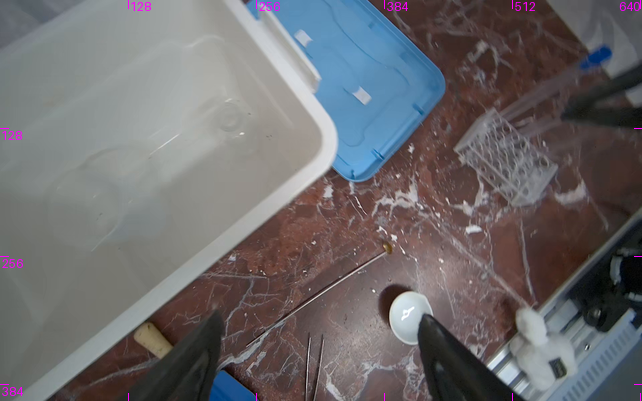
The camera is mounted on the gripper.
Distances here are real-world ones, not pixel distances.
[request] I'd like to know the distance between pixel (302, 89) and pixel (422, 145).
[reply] 26.6 cm.
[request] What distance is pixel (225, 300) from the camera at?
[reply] 32.8 cm.
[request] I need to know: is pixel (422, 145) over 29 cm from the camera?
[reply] Yes.
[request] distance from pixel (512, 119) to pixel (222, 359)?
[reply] 59.7 cm.
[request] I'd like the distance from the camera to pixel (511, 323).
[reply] 35.1 cm.
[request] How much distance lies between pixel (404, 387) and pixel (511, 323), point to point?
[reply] 19.3 cm.
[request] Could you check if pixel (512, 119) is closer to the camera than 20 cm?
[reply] No.
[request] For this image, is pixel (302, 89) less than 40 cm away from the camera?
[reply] Yes.
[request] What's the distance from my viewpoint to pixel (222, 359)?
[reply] 31.8 cm.
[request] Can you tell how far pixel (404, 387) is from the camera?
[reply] 32.9 cm.
